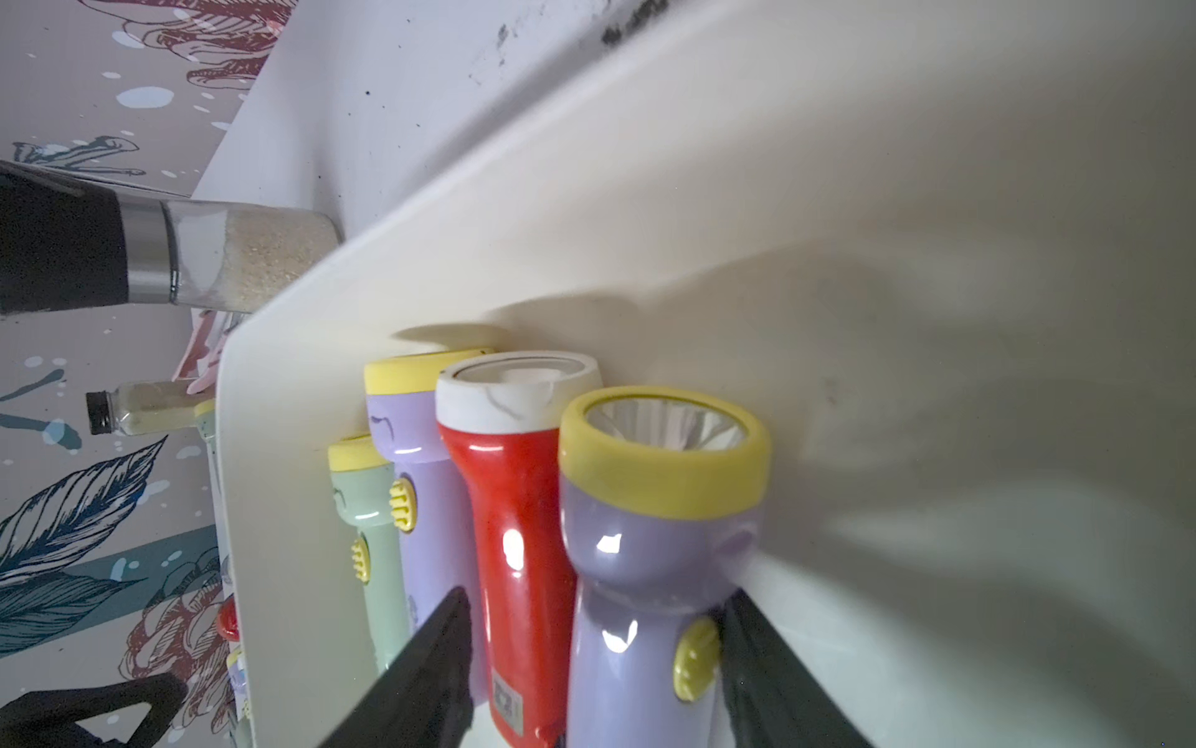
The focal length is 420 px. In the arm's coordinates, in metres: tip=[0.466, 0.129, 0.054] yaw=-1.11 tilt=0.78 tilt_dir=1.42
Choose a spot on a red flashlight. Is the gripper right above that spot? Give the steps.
Red flashlight: at (504, 396)
Where the gripper would land: (597, 609)
Offset right in the picture: about -0.025 m
Offset up in the picture: about 0.044 m
Picture right, in the arm's axes = (cos(yaw), sin(yaw)) = (cos(-1.11), sin(-1.11)) = (0.445, -0.896)
Picture up, in the arm's axes = (-sin(yaw), cos(yaw)) = (0.896, 0.445)
Move = offset right * picture right + offset up * picture up = -0.025 * (0.445, -0.896) + 0.044 * (0.896, 0.445) = (0.028, 0.042) m
Target = tip + move = (0.466, 0.129) + (0.028, 0.042) = (0.494, 0.171) m
Distance to move = sqrt(0.028^2 + 0.042^2) = 0.050 m
Lined up (within 0.02 m)? 0.050 >= 0.02, so no
